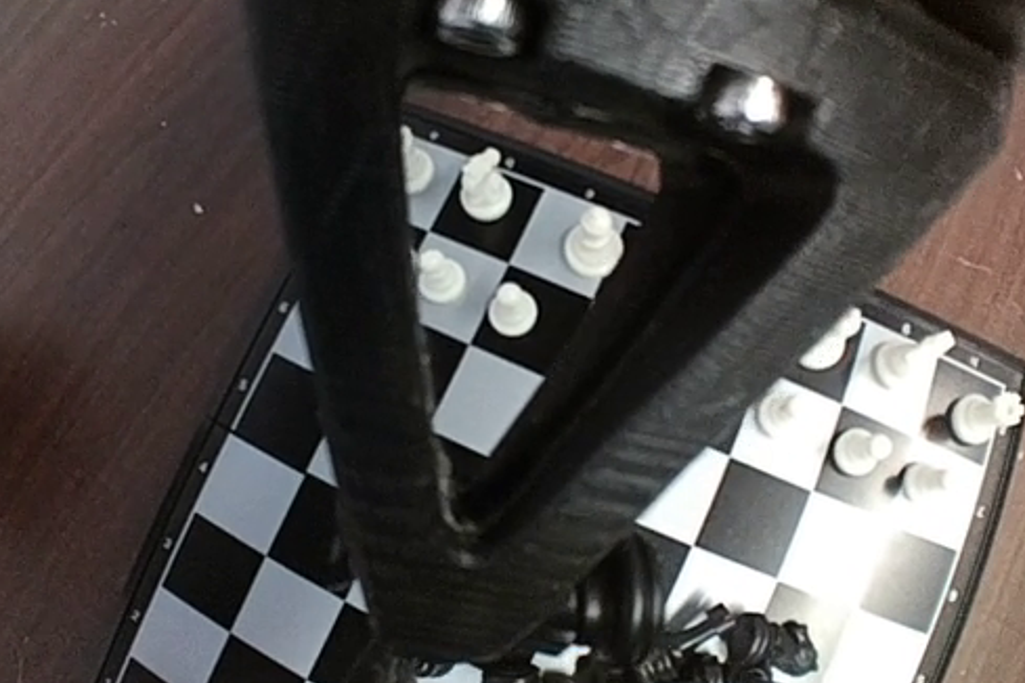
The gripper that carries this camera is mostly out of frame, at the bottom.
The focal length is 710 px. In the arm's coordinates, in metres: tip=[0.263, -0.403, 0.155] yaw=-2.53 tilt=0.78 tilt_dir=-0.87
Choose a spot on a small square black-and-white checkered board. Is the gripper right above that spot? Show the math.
Small square black-and-white checkered board: at (233, 625)
Spot straight below the gripper: (534, 598)
Gap right in the picture ≈ -0.102 m
Gap up in the picture ≈ -0.014 m
Picture right, in the arm's axes = (cos(yaw), sin(yaw)) = (cos(-2.53), sin(-2.53)) = (-0.819, -0.574)
Picture up, in the arm's axes = (-sin(yaw), cos(yaw)) = (0.574, -0.819)
Move = gap right × picture right + gap up × picture up = -0.102 × (-0.819, -0.574) + (-0.014) × (0.574, -0.819) = (0.076, 0.070) m
New position = tip + move = (0.263, -0.403) + (0.076, 0.070) = (0.339, -0.333) m
Distance to move = √(0.076² + 0.070²) = 0.103 m
Lined up (within 0.02 m)? 0.103 ≥ 0.02, so no
